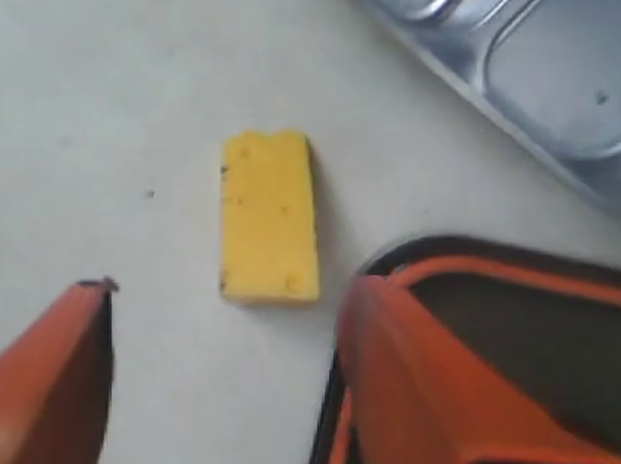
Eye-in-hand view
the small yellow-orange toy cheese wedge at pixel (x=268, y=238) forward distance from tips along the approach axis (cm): 12
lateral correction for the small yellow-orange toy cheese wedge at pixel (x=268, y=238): right
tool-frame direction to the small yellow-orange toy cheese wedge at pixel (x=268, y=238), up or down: down
